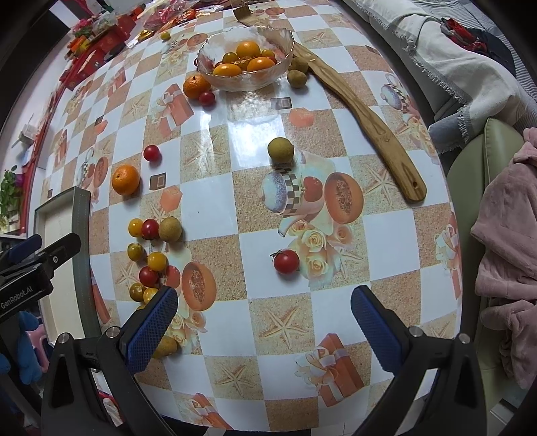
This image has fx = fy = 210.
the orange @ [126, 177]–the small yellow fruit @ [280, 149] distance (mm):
182
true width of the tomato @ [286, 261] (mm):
23
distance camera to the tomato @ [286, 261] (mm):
178
